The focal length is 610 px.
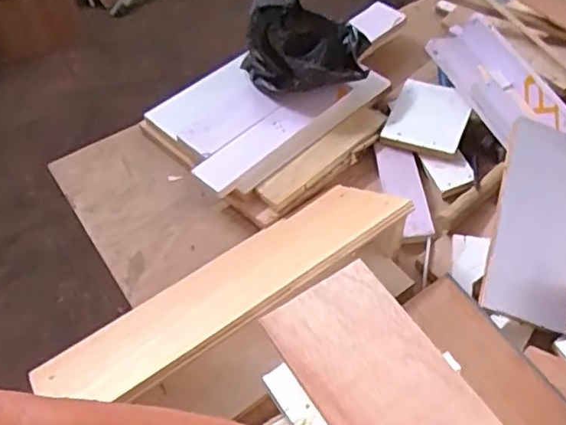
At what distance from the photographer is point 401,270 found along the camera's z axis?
0.851 meters

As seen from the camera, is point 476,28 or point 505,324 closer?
point 505,324

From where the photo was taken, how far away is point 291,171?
3.140ft

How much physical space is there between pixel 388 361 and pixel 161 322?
37.6 cm

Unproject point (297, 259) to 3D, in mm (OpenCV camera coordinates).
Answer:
(18, 58, 764)

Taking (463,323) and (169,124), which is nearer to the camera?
(463,323)

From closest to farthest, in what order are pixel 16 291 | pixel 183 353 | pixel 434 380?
pixel 434 380 → pixel 183 353 → pixel 16 291

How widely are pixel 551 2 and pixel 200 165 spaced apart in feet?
2.190

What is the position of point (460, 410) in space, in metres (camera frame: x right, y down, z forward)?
(0.138, 0.155, 0.465)

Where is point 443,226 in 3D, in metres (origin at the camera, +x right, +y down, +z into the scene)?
(0.235, 0.020, 0.879)

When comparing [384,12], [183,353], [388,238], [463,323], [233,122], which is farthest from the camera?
[384,12]

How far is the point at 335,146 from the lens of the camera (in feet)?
3.251

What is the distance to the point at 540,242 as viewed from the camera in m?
0.802

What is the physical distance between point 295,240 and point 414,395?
0.388 m

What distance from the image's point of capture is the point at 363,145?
3.300ft

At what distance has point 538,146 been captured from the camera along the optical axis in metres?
0.850

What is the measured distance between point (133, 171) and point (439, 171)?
0.493 m

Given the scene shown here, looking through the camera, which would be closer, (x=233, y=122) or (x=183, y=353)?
(x=183, y=353)

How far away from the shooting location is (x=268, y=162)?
96.1 centimetres

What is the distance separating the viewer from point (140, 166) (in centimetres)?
102.5

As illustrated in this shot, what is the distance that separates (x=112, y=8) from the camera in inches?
105.30

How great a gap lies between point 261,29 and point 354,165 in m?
0.277

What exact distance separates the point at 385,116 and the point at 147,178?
40.5cm
